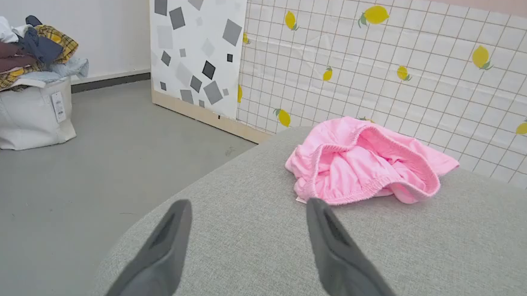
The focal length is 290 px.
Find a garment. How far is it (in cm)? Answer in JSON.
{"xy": [365, 162], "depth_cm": 36.3}
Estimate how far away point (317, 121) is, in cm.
110.9
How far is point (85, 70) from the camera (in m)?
1.195
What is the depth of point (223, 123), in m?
1.373
